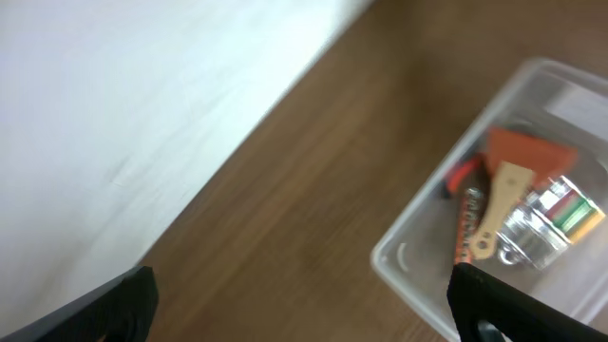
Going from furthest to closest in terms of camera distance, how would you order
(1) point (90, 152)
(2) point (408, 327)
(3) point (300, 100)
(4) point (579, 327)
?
(3) point (300, 100) → (2) point (408, 327) → (1) point (90, 152) → (4) point (579, 327)

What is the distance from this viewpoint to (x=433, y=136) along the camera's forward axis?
472 mm

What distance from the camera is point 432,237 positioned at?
43.2 centimetres

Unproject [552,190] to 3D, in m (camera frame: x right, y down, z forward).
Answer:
(0.311, 0.023, 0.382)

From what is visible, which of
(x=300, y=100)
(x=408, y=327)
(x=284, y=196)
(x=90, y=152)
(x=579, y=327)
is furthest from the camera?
(x=300, y=100)

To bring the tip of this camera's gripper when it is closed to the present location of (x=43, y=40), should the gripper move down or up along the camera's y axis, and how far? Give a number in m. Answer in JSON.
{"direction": "up", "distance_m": 0.148}

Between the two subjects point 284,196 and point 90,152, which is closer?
point 90,152

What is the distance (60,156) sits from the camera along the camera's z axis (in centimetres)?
33.7

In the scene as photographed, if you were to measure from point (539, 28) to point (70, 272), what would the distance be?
2.632ft

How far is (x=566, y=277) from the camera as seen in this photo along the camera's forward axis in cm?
37.8

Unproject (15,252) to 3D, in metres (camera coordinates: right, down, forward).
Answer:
(-0.350, 0.098, 0.371)

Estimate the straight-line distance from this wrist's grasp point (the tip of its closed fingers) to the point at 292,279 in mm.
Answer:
396

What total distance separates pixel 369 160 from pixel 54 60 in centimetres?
40.1

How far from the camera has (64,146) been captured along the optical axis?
334 millimetres

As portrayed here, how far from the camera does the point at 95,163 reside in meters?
0.373

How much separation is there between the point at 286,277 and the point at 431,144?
0.301 m

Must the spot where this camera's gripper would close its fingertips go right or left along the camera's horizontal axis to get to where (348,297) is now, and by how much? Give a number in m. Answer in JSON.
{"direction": "right", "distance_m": 0.063}

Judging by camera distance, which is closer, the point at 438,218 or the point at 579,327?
the point at 579,327

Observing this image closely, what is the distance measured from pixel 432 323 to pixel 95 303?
33.7 cm

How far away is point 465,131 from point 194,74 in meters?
0.394

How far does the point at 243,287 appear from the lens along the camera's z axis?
1.594ft

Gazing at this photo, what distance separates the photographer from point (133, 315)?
8.3 centimetres

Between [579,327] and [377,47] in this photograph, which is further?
[377,47]

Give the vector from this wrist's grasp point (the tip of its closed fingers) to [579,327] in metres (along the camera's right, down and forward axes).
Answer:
(0.053, -0.004, -0.038)

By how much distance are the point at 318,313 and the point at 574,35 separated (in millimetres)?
559

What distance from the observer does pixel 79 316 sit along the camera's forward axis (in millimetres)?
64

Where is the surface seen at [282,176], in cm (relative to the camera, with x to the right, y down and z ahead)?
(-3.7, 0.7, 52.2)
